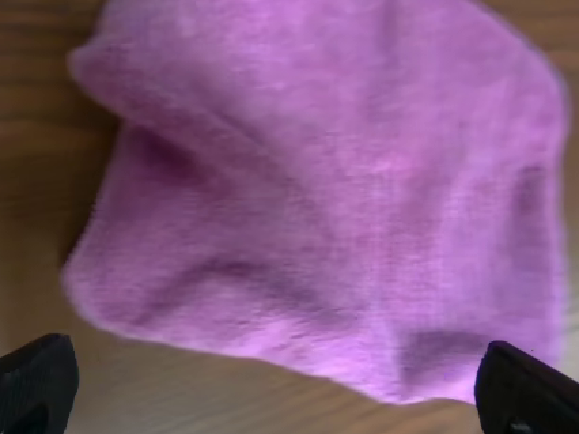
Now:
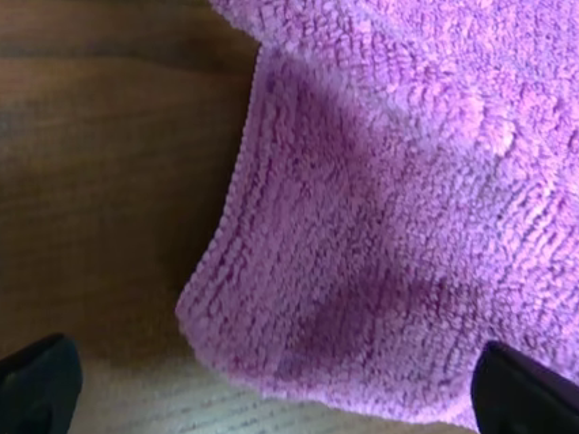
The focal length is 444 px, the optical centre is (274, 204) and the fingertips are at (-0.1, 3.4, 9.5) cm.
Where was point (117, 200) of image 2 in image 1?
[23, 211]
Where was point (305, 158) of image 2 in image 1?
[150, 184]
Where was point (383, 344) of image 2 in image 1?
[204, 300]
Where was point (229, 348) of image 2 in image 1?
[97, 303]
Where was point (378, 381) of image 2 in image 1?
[201, 324]
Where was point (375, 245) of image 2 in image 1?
[201, 240]
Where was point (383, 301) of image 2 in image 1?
[204, 273]
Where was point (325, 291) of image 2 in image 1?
[166, 270]
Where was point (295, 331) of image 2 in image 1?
[145, 295]
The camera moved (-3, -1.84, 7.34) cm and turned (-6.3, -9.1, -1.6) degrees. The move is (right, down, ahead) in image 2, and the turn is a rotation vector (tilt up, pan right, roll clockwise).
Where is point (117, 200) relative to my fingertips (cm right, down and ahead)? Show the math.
Same point in image 1: (23, 211)
Lens distortion: small
With the camera's turn undone = (23, 211) rotated by (6.3, 9.1, 1.6) degrees = (109, 158)
Disparity in y = 158 - 200 = -42 px
Pixels from centre = 158 - 204 = -46 px
Depth = (focal length * move down - pixels from centre * move ahead) / disparity = (444 * (-1.84) - (-46) * 7.34) / (-42) = (-816.96 - (-337.64)) / (-42) = -479.32 / (-42) = 11.4 cm
Right of the camera = (x - centre x) * depth / focal length = (117 - 274) * 11.4 / 444 = -4.0 cm
Down from the camera = (y - centre y) * depth / focal length = (200 - 204) * 11.4 / 444 = -0.1 cm
Offset = (right, down, depth) - fingertips = (-4.0, -0.1, 11.4) - (-0.1, 3.4, 9.5) = (-3.9, -3.5, 1.9) cm
Between the fingers? no
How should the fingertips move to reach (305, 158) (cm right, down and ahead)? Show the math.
Same point in image 1: (150, 184)
Lens distortion: small
With the camera's turn undone = (150, 184) rotated by (6.3, 9.1, 1.6) degrees = (224, 133)
Disparity in x = 224 - 305 = -81 px
Pixels from centre = 224 - 274 = -50 px
Depth = (focal length * move right - pixels from centre * move ahead) / disparity = (444 * (-3) - (-50) * 7.34) / (-81) = (-1332 - (-367)) / (-81) = -965 / (-81) = 11.9 cm
Right of the camera = (x - centre x) * depth / focal length = (305 - 274) * 11.9 / 444 = 0.8 cm
Down from the camera = (y - centre y) * depth / focal length = (158 - 204) * 11.9 / 444 = -1.2 cm
Offset = (right, down, depth) - fingertips = (0.8, -1.2, 11.9) - (-0.1, 3.4, 9.5) = (0.9, -4.6, 2.4) cm
Between the fingers? no
